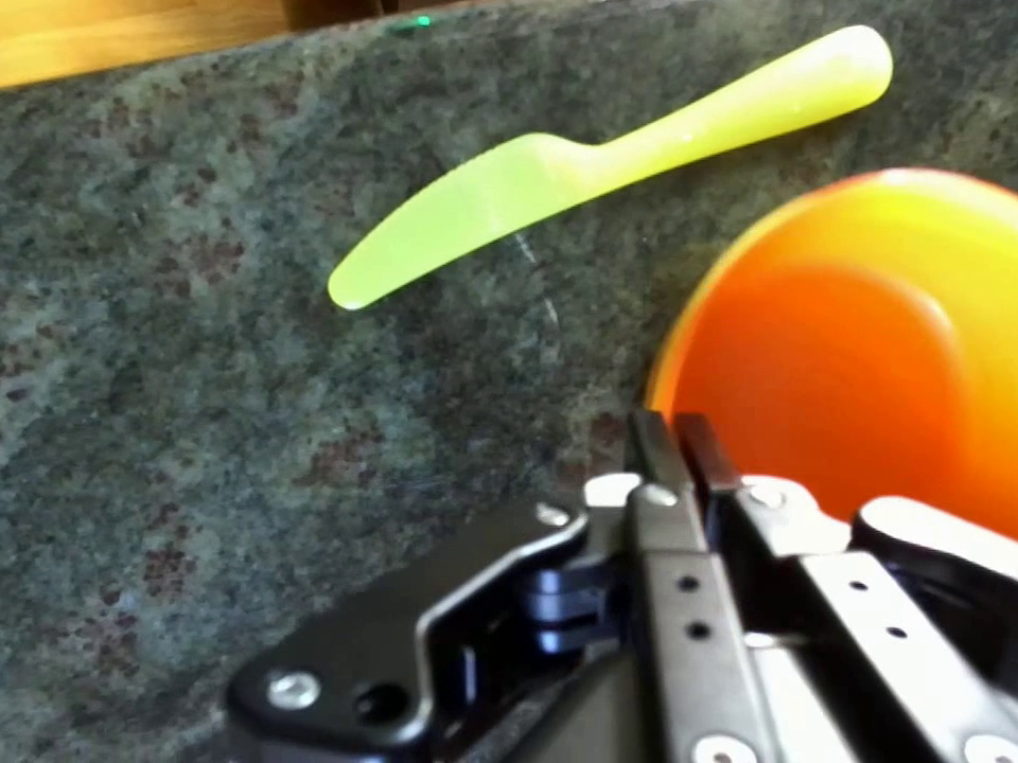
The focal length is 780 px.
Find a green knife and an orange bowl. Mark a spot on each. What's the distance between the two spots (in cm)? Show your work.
Green knife: at (539, 173), depth ≈ 21.2 cm
Orange bowl: at (901, 348), depth ≈ 19.6 cm
Offset across the image ≈ 10.3 cm
Depth offset = 21.2 - 19.6 = 1.6 cm
Distance = √(offset across the image² + depth offset²) = √(10.3² + 1.6²) = 10.4 cm
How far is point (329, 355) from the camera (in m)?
0.21
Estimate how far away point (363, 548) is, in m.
0.21
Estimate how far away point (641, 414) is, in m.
0.17
